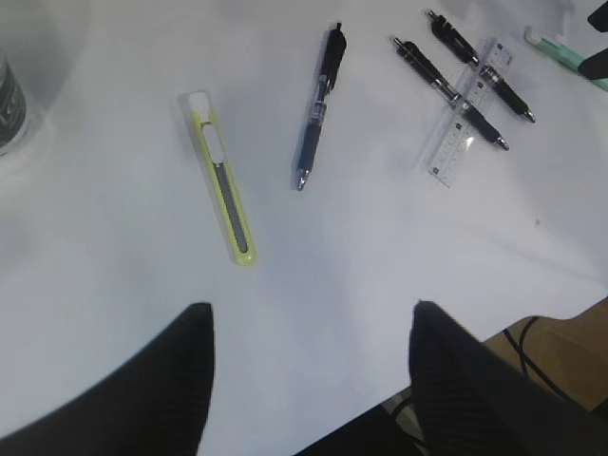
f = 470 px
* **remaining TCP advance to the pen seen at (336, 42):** 12.1 inches
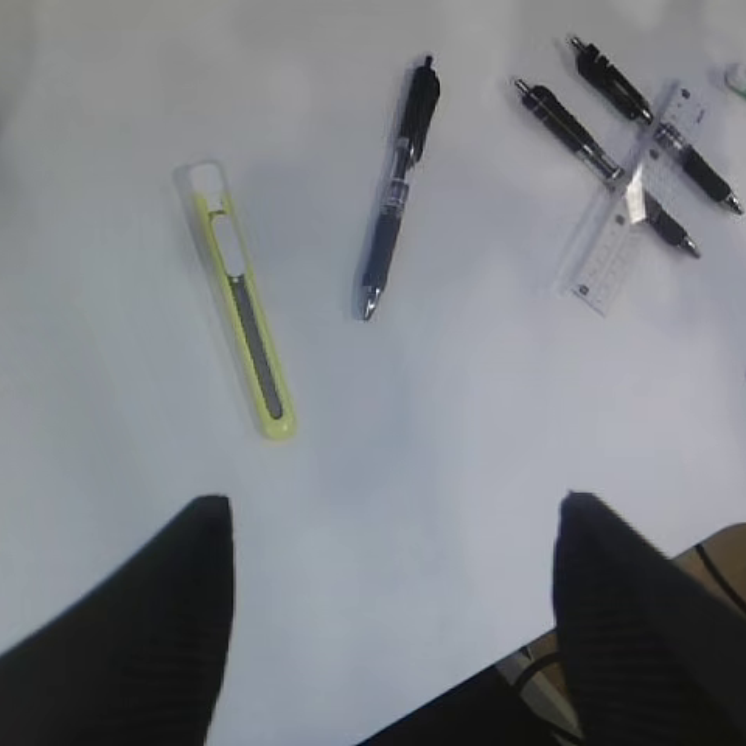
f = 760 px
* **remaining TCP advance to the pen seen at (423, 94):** 12.4 inches
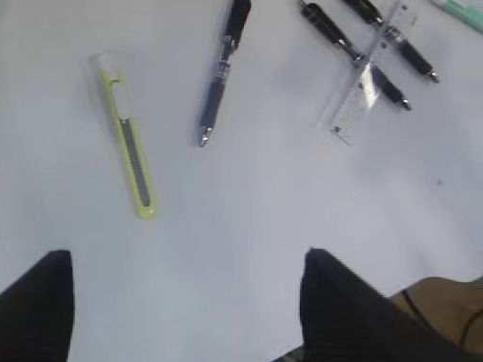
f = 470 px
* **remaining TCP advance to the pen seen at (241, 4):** 12.5 inches
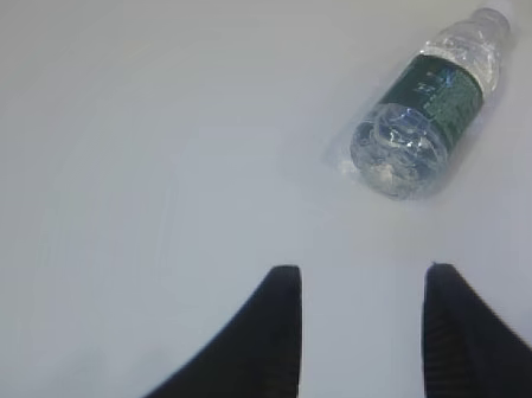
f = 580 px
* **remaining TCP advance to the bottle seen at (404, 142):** 9.2 inches
